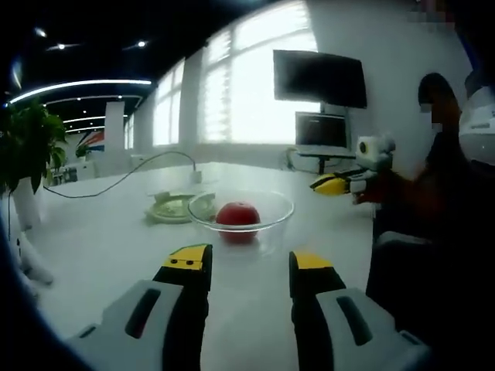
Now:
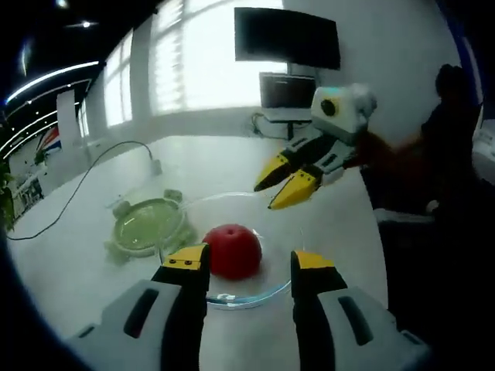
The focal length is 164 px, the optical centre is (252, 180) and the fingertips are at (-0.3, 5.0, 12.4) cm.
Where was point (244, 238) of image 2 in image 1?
[250, 209]
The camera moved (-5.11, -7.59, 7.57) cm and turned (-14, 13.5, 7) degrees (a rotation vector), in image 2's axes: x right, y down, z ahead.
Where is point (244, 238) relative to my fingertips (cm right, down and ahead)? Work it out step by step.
Match in image 1: (250, 209)
Lens distortion: small
With the camera's turn undone = (250, 209) rotated by (14, -13.5, -7) degrees = (212, 171)
Parallax in y = 171 - 238 = -67 px
Pixels from centre = 171 - 180 = -9 px
Depth = (focal length * move down - pixels from centre * move ahead) / parallax = (164 * (-7.59) - (-9) * 7.57) / (-67) = (-1244.76 - (-68.13)) / (-67) = -1176.63 / (-67) = 17.6 cm
Right of the camera ~ -1.0 cm
Down from the camera ~ 6.5 cm
From the fingertips = (right, down, depth) - fingertips = (-1.0, 6.5, 17.6) - (-0.3, 5.0, 12.4) = (-0.7, 1.5, 5.2) cm
Between the fingers? no
